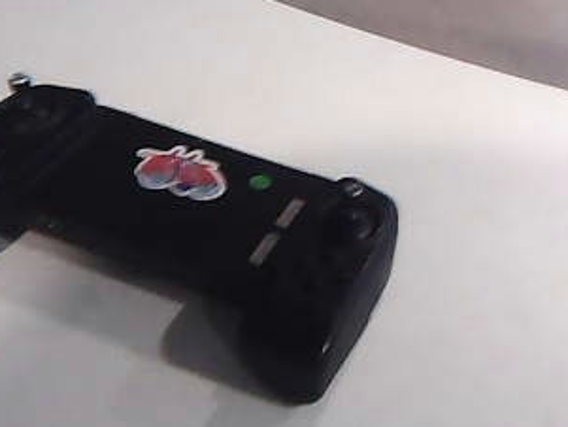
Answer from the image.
Question: What's the range from the camera to the spot at pixel [106, 153]?
Answer: 433 mm

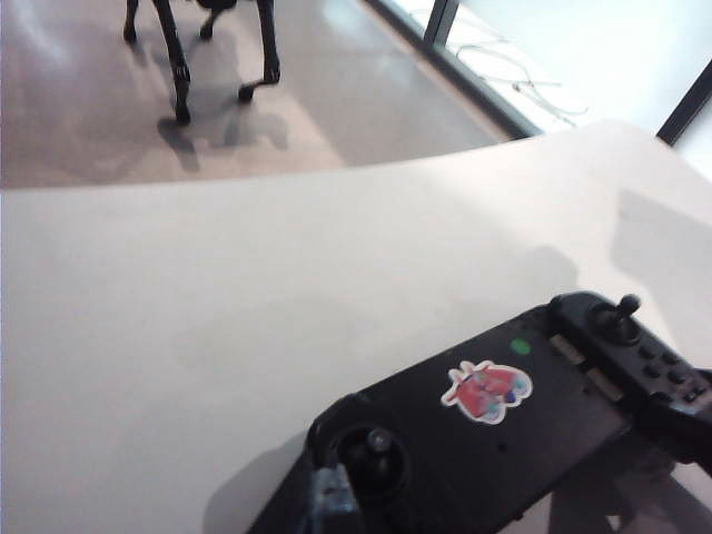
Question: What's the range from the camera to the spot at pixel [592, 397]?
Answer: 269 mm

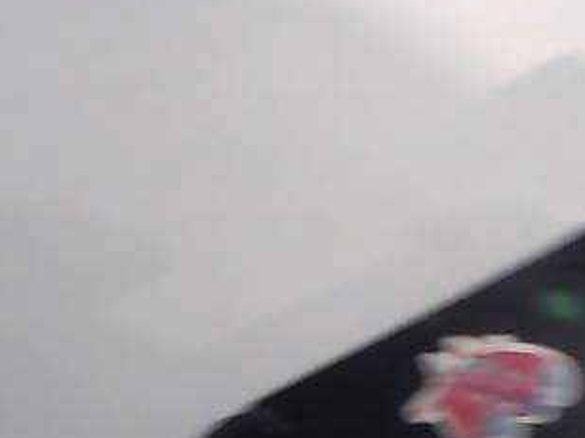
Question: What's the range from the camera to the spot at pixel [378, 204]?
Answer: 292 mm

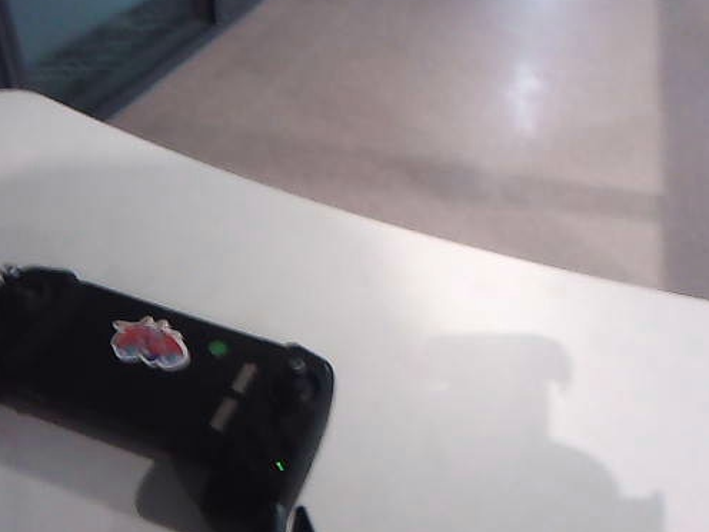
Question: What's the range from the camera to the spot at pixel [63, 484]?
Answer: 339 mm

